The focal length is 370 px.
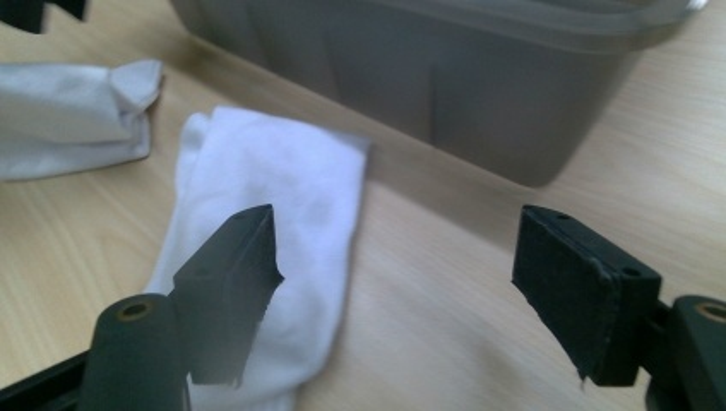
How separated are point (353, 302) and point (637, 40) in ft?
0.384

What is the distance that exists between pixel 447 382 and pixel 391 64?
0.404ft

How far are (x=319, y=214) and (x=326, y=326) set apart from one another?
0.047m

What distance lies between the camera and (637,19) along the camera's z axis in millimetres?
93

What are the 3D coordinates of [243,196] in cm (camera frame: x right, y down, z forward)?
(-5.1, -0.4, 16.2)

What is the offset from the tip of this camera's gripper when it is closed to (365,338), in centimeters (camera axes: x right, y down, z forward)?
(-0.8, 4.1, 2.1)

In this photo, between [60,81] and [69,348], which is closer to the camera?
[69,348]

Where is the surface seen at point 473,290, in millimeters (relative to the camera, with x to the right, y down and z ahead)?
(41, 32, 138)

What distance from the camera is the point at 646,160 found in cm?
16.4

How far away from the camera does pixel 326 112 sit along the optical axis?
0.208 metres

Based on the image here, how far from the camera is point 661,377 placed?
0.200 ft

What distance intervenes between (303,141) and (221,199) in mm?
46

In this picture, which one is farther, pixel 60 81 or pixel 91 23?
pixel 91 23

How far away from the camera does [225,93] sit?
0.231 meters

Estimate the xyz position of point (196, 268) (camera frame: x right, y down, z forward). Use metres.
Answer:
(-0.030, 0.012, 0.068)

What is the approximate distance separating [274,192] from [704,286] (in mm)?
164

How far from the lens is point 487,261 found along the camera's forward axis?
0.473 feet

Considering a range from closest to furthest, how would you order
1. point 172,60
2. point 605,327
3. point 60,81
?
point 605,327
point 60,81
point 172,60

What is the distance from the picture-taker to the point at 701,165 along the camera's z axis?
16.0cm

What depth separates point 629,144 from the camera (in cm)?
17.1

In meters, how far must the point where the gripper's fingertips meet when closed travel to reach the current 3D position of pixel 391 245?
0.042

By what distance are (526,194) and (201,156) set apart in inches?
5.90

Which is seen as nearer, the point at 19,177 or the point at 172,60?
the point at 19,177

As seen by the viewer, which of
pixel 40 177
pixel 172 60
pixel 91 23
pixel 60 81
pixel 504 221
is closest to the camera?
pixel 504 221

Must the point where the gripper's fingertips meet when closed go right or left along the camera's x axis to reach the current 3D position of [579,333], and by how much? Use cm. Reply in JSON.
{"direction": "right", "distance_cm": 3.4}

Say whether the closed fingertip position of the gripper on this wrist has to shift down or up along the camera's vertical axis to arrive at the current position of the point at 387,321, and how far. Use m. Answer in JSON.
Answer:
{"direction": "down", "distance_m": 0.036}

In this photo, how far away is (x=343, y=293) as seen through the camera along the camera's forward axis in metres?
0.139
